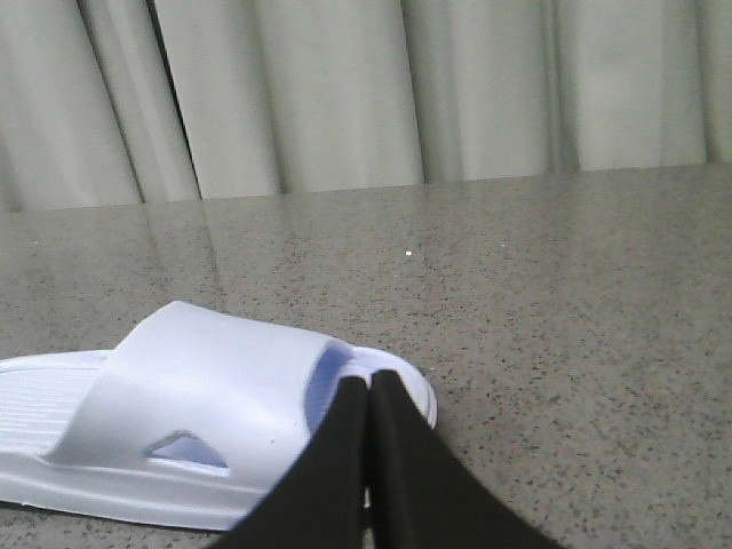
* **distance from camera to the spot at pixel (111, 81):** 646 mm
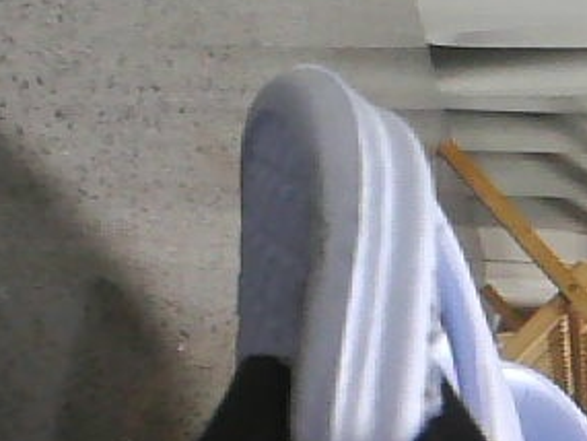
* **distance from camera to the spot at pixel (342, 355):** 97 mm
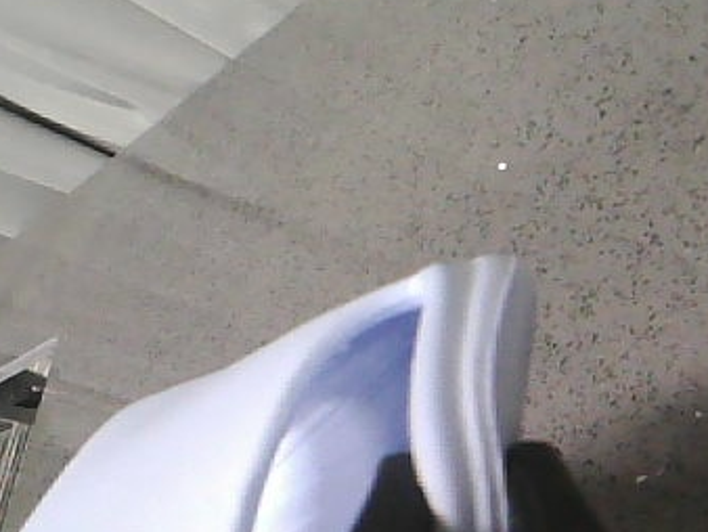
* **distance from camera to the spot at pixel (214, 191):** 723 mm
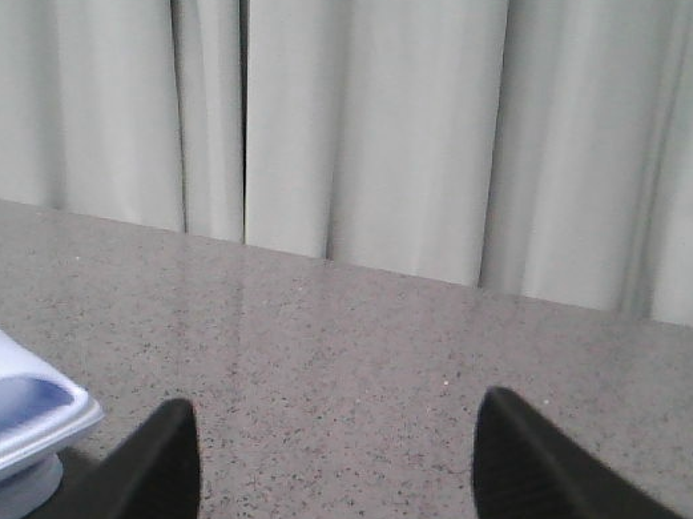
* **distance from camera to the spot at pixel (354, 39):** 675 mm
